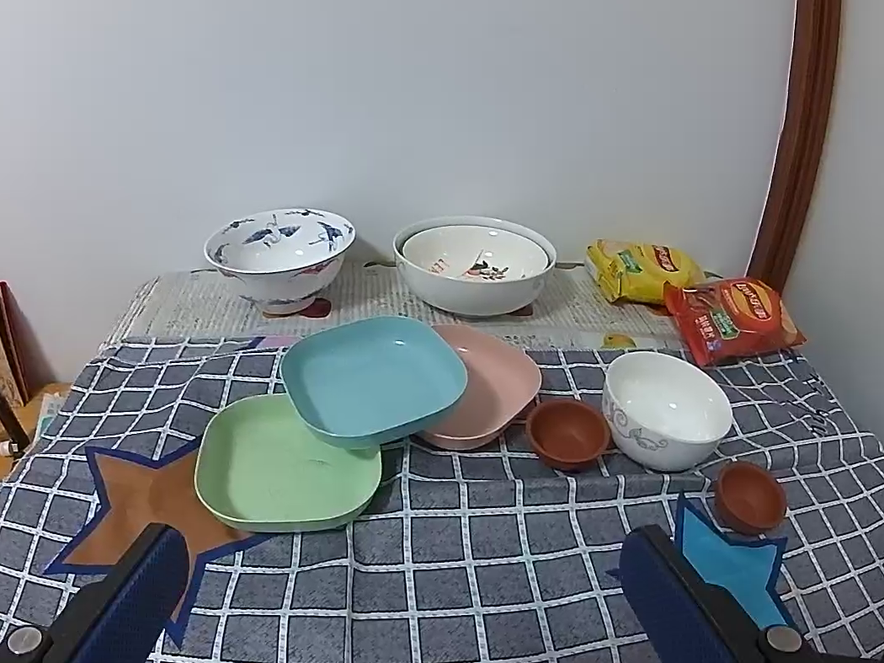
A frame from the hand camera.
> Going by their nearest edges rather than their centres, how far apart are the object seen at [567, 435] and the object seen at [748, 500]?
About 10.1 cm
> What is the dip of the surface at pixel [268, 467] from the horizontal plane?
About 2 degrees
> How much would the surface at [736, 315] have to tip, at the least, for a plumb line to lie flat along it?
About 69 degrees
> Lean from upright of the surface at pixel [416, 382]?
About 69 degrees
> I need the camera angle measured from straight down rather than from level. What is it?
About 57 degrees
